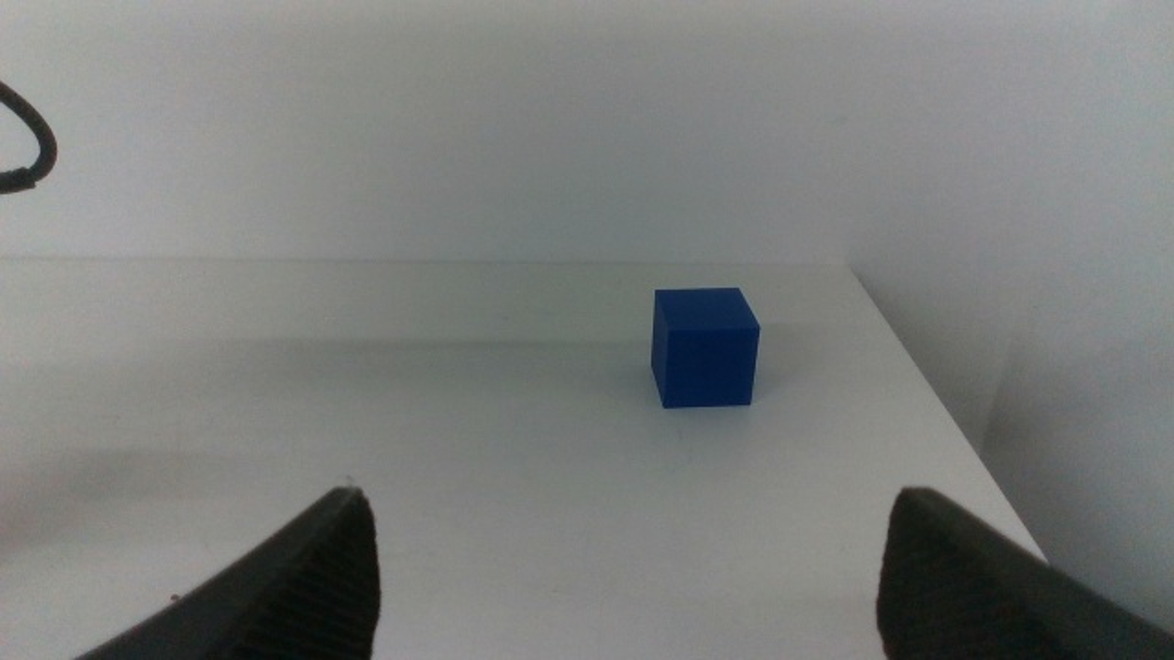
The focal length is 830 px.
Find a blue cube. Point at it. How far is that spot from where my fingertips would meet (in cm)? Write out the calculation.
Where the fingertips would meet: at (633, 549), depth ~ 11.9 cm
Blue cube: at (707, 327), depth ~ 45.0 cm
Ahead = object depth - fingertip depth = 45.0 - 11.9 = 33.1 cm
Right of the fingertips ~ 5.8 cm
Down from the fingertips ~ -3.2 cm
Total distance = sqrt(ahead**2 + right**2 + down**2) = sqrt(33.1**2 + 5.8**2 + (-3.2)**2) = 33.8 cm
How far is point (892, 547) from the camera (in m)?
0.115
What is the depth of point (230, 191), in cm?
62.6
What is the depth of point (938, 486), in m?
0.416
